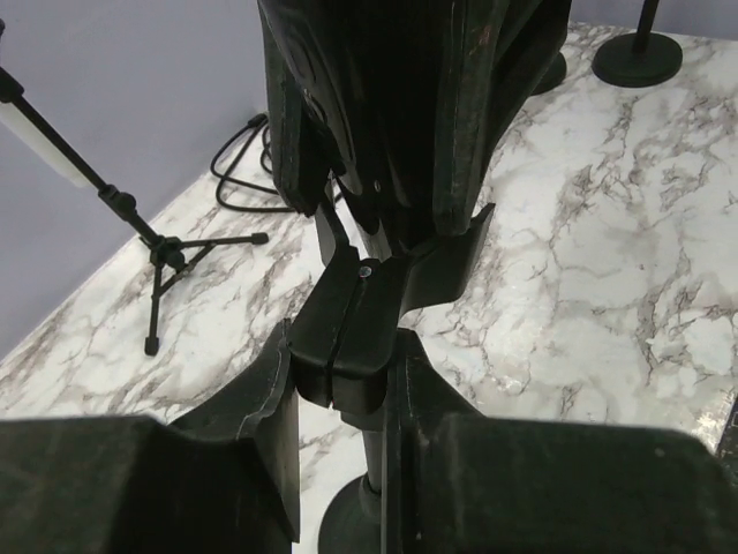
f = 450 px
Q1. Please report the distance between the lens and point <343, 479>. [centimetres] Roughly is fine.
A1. 40 centimetres

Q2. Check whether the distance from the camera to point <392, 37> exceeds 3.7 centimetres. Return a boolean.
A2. true

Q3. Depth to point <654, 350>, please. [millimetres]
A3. 406 millimetres

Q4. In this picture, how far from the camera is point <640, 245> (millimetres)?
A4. 468 millimetres

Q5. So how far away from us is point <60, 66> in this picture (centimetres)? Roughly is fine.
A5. 51 centimetres

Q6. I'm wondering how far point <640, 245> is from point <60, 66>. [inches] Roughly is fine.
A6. 26 inches

